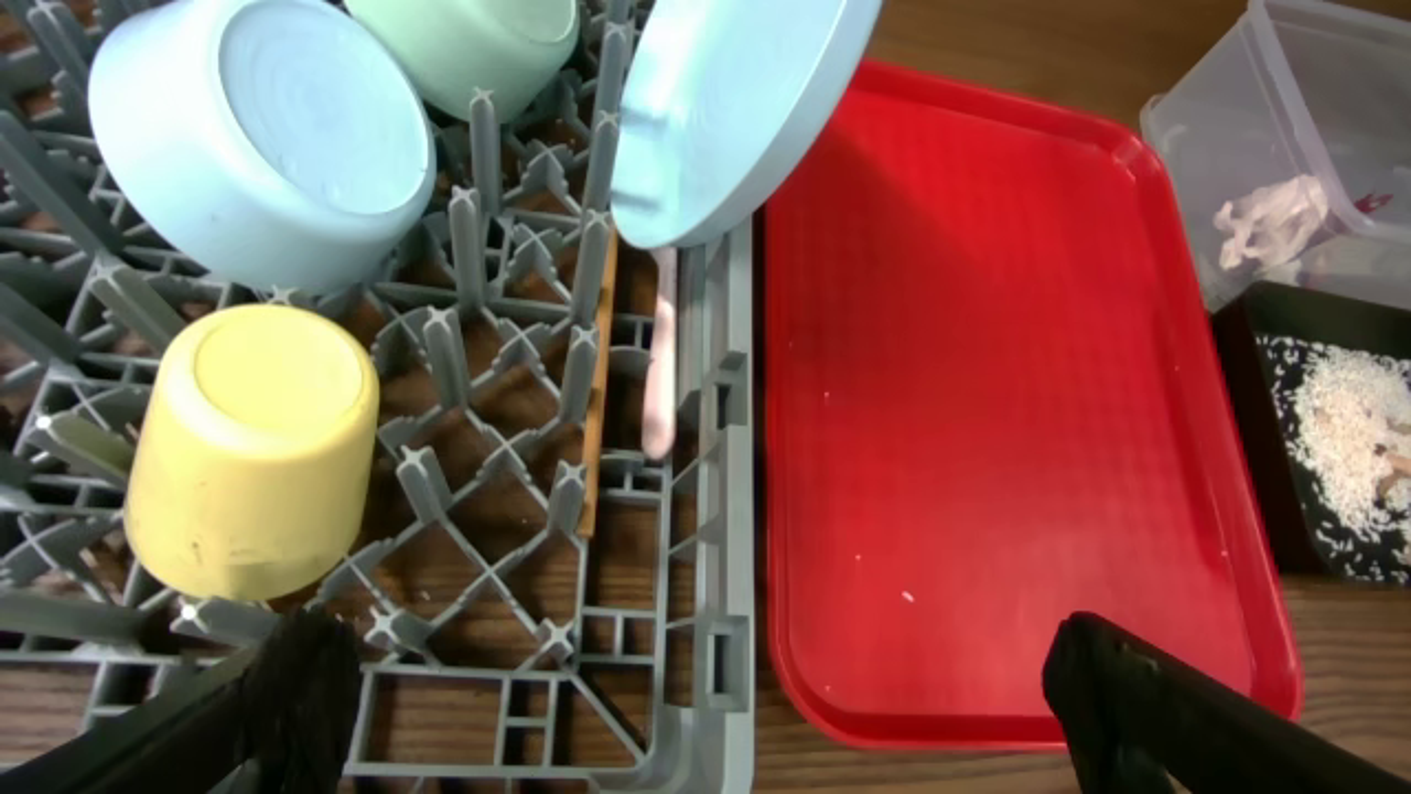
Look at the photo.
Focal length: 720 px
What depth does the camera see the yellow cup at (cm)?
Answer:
19.6
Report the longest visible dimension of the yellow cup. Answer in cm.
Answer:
9.3
